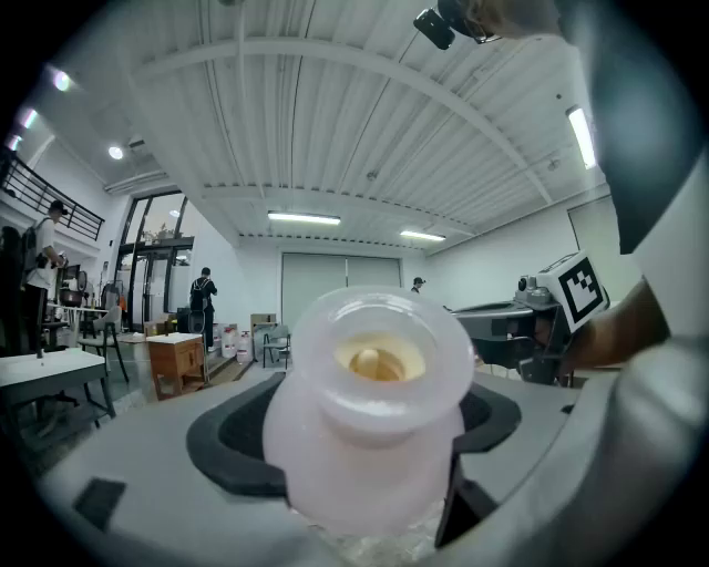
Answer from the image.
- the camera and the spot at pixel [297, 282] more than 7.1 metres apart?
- No
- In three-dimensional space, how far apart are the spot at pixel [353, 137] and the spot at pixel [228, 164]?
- 1.58 metres
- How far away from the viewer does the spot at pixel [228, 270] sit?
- 3.45 metres
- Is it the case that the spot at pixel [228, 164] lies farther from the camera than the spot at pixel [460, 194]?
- No
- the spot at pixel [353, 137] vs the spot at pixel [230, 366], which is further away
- The spot at pixel [230, 366]
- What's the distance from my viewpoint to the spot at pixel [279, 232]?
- 3.62 metres
